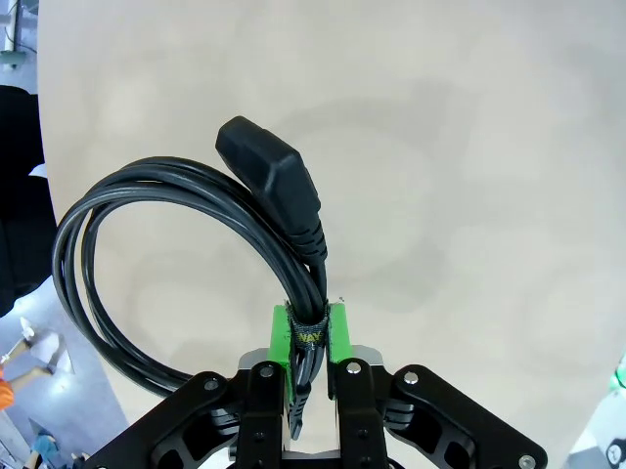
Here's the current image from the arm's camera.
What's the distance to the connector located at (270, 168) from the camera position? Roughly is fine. 4 in
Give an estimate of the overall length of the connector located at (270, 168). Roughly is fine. 2 in
